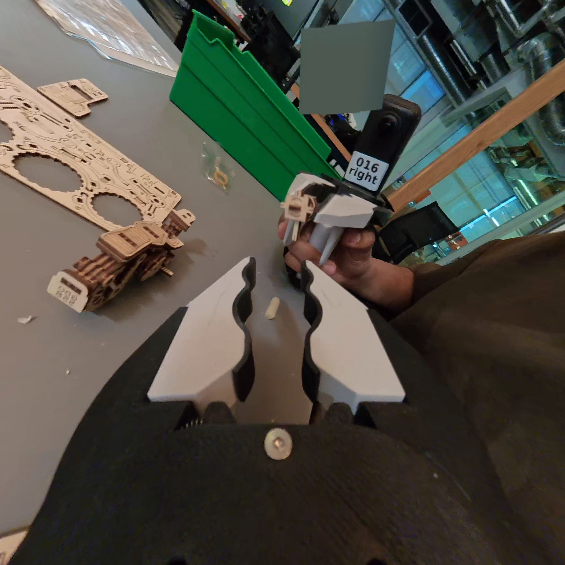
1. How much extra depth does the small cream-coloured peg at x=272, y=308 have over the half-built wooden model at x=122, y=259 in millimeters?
About 127 mm.
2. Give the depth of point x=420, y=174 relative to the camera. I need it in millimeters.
About 2333 mm.
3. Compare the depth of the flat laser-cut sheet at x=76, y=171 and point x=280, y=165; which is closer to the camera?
The flat laser-cut sheet at x=76, y=171.
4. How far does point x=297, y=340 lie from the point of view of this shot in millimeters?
About 249 mm.
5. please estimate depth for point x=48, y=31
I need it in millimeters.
About 237 mm.
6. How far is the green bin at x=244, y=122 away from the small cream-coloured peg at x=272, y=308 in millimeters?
About 288 mm.
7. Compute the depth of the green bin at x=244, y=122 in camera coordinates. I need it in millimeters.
About 349 mm.
